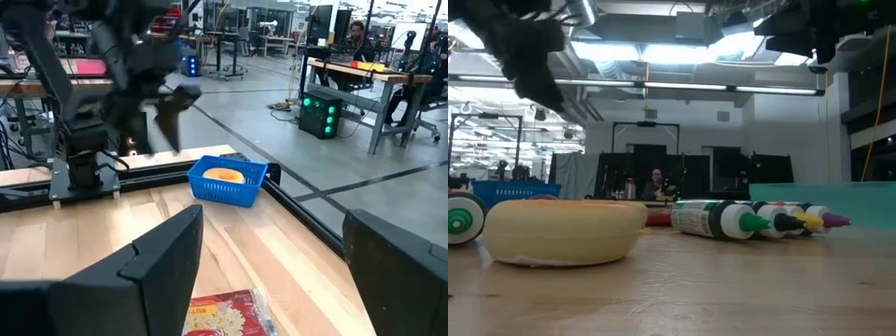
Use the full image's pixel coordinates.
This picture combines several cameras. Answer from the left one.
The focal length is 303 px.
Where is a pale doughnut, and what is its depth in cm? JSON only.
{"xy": [225, 174], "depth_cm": 67.7}
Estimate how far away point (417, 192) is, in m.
2.574
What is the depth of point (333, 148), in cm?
339.1
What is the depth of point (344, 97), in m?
3.490
